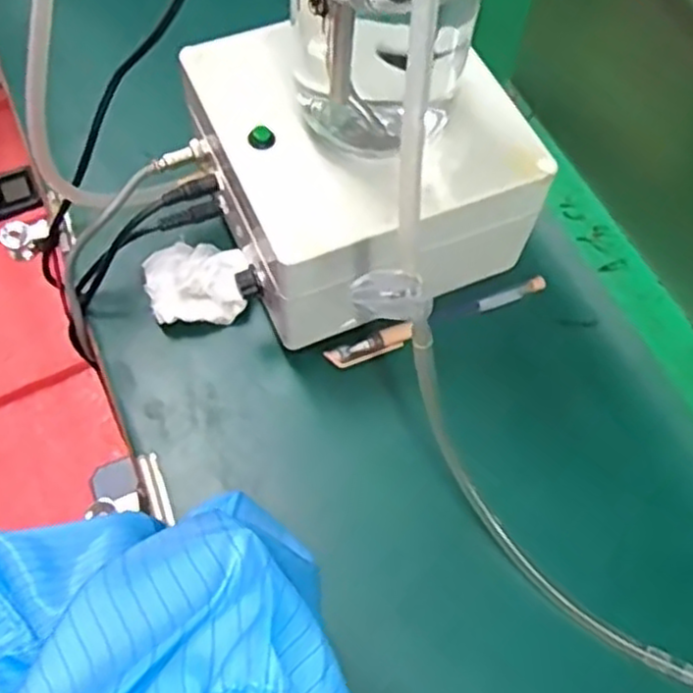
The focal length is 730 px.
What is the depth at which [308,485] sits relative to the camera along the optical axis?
0.413 metres

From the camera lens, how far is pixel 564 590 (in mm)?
384

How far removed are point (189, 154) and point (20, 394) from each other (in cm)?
36.8

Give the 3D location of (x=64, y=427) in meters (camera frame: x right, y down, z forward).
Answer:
(-0.260, 0.075, 0.676)

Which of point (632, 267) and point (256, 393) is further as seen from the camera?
point (632, 267)

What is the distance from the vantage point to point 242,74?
40.3 cm

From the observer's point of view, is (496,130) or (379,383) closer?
(496,130)

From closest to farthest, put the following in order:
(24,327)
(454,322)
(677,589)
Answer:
(677,589), (454,322), (24,327)

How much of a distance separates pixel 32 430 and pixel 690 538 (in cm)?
55.1

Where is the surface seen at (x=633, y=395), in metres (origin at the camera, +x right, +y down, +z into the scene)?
(0.172, 0.029, 0.440)

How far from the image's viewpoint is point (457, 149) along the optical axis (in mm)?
389

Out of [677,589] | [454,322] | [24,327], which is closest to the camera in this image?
[677,589]

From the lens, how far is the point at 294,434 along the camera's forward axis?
0.422 m

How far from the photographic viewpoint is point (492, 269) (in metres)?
0.455

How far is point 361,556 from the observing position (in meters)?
0.404

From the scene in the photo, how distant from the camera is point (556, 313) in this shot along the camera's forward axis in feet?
1.520

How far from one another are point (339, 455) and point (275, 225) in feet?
0.453

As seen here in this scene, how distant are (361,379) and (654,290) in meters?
0.201

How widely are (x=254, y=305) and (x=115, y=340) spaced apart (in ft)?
0.289

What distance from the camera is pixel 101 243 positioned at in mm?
436

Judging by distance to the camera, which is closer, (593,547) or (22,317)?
(593,547)

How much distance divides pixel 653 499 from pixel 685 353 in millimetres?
97

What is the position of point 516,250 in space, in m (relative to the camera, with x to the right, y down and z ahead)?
(0.104, -0.059, 0.448)
